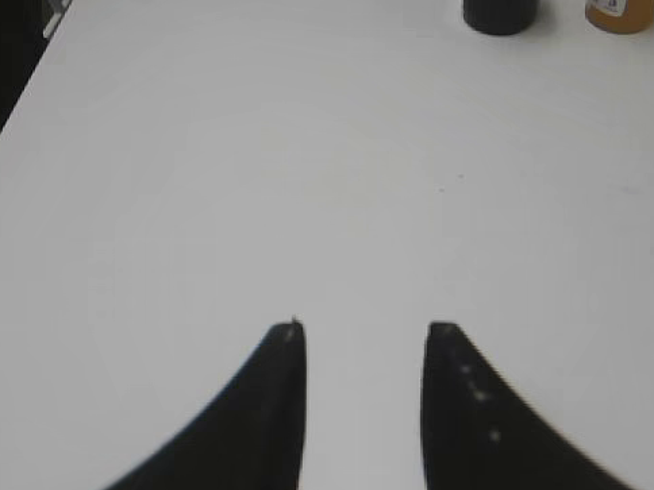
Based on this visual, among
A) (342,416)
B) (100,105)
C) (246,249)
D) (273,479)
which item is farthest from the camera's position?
(100,105)

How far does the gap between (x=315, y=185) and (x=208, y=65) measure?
158mm

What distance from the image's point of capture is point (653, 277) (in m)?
0.374

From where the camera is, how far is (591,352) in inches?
13.78

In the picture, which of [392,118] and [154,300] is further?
[392,118]

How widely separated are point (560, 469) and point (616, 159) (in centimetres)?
39.8

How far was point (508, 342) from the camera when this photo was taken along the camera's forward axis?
35.8cm

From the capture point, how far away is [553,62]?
0.491m

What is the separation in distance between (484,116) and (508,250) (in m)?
0.118

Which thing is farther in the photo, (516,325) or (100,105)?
(100,105)

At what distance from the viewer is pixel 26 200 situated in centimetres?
44.8

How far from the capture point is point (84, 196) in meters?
0.446

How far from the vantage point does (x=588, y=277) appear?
0.377 metres

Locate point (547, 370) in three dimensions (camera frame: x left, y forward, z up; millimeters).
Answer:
(-114, 346, -65)

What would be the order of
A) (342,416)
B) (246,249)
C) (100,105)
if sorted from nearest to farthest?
(342,416) → (246,249) → (100,105)

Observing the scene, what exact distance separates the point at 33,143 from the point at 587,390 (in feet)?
1.304

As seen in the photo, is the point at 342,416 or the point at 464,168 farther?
the point at 464,168

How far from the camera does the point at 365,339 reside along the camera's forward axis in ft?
1.201

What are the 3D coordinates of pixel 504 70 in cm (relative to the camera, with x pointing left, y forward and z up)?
(-13.4, 49.0, 13.2)

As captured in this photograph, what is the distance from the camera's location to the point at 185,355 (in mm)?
370

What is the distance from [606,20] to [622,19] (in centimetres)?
1.2

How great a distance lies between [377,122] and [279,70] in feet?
0.322

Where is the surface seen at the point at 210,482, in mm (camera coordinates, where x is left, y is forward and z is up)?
(12, 73, -25)
